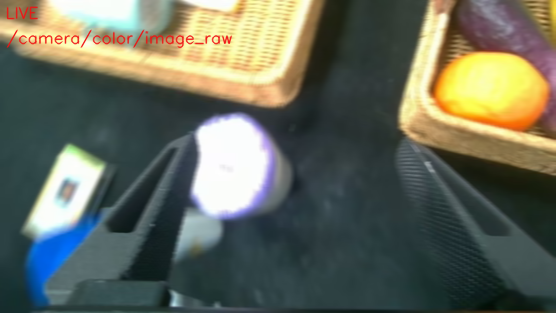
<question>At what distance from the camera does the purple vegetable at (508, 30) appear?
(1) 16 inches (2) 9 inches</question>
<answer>2</answer>
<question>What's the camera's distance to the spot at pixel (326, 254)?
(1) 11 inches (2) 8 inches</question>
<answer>1</answer>
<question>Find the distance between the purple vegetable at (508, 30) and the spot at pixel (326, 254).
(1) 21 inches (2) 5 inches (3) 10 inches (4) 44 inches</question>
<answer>3</answer>
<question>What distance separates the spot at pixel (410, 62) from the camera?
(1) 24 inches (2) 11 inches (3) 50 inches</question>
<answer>2</answer>
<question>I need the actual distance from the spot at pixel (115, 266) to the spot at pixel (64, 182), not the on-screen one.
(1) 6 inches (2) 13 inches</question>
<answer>2</answer>
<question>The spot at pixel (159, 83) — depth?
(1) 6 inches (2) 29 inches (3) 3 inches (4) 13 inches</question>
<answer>4</answer>
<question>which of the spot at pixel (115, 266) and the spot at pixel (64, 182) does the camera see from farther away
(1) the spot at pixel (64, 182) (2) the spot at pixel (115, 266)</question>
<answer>1</answer>
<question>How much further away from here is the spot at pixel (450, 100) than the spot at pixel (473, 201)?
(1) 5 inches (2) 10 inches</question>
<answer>1</answer>
